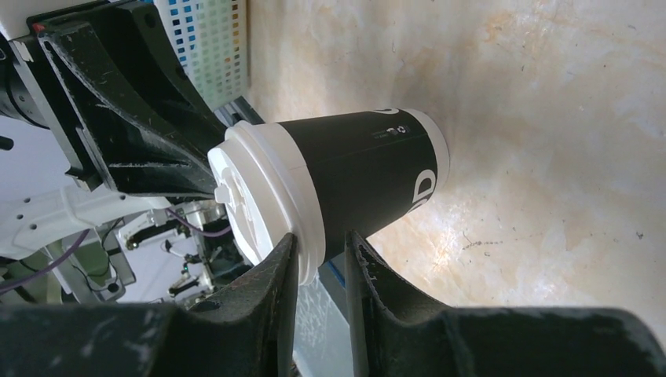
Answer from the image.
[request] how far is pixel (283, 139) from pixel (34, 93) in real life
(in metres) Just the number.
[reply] 0.137
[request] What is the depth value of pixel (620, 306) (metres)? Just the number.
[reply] 0.144
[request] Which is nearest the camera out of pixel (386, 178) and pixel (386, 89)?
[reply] pixel (386, 178)
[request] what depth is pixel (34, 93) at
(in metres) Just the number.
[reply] 0.175
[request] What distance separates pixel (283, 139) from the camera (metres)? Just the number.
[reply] 0.154
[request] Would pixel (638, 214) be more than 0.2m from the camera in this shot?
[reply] no
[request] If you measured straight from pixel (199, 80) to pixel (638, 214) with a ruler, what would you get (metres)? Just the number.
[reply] 0.418
